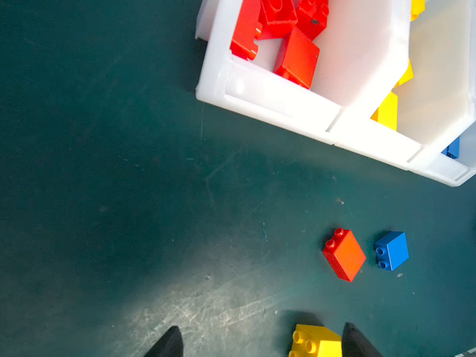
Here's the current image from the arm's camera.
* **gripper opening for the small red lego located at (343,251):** 36 mm
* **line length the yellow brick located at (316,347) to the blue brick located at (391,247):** 141 mm
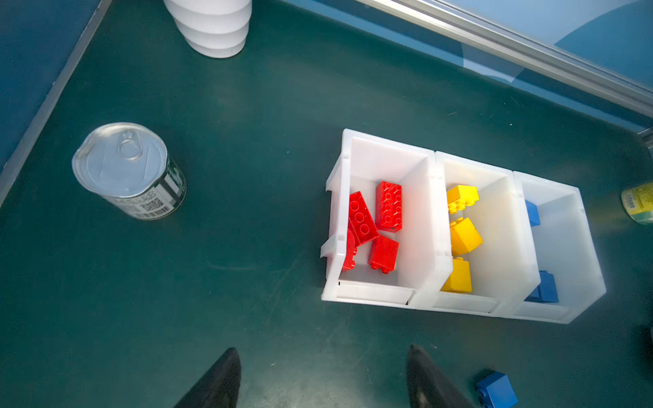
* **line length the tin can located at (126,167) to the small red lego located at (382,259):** 290 mm
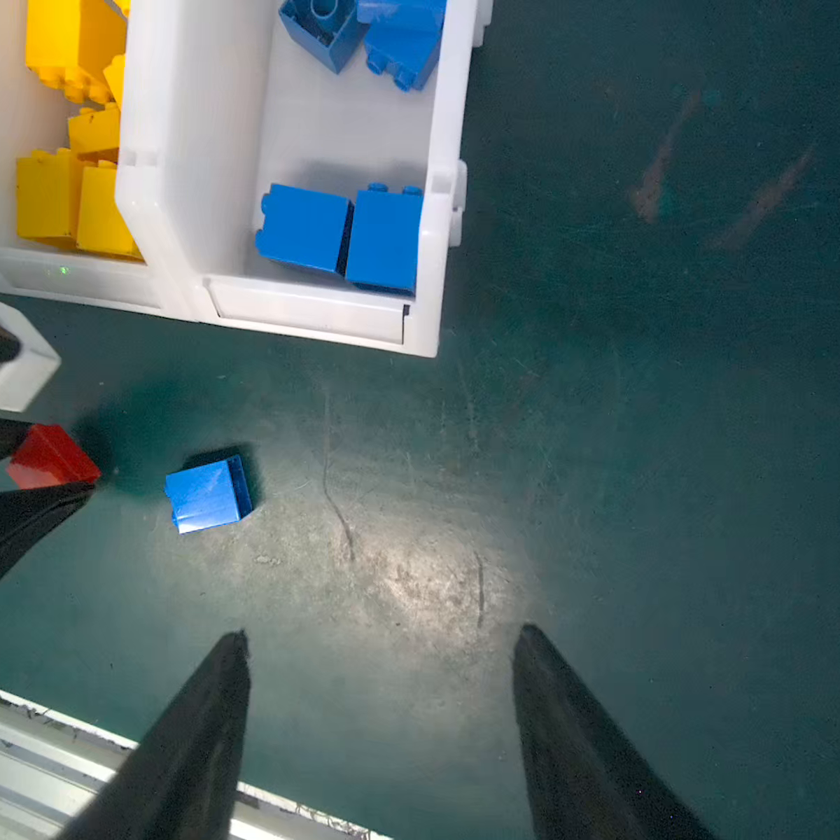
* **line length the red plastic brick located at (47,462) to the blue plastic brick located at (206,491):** 88 mm
